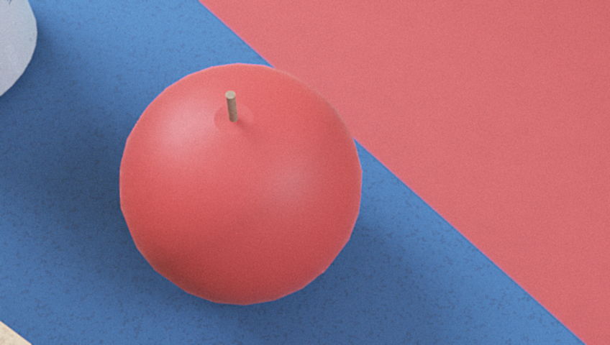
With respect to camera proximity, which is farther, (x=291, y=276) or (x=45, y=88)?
(x=45, y=88)

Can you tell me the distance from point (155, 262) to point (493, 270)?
0.110 meters

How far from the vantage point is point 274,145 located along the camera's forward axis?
0.651ft

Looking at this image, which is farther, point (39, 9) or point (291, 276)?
point (39, 9)

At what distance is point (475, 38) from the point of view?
4.844ft

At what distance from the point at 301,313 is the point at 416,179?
1.082 m

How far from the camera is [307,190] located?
0.200 metres

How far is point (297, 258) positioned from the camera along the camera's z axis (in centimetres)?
20.5

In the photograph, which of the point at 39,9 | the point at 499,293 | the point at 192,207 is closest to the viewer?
the point at 192,207

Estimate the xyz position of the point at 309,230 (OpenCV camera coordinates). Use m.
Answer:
(0.001, 0.015, 0.202)

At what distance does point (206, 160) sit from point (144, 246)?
3.4 cm

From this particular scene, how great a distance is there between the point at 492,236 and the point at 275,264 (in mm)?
1095

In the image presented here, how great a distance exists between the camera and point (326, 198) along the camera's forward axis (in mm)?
204

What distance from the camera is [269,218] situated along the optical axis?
196mm

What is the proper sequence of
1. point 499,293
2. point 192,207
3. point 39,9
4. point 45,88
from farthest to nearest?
point 39,9 → point 45,88 → point 499,293 → point 192,207

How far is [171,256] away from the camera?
0.204 metres

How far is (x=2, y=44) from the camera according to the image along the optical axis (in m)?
0.270

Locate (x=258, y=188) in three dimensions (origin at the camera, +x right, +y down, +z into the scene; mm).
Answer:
(-12, 4, 195)

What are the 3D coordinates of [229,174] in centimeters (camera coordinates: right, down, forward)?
(-1.9, 0.0, 19.5)

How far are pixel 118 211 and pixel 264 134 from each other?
0.280 feet

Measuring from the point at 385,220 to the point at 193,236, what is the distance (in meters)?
0.084

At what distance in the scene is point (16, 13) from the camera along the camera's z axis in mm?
275

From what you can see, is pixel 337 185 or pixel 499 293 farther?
pixel 499 293
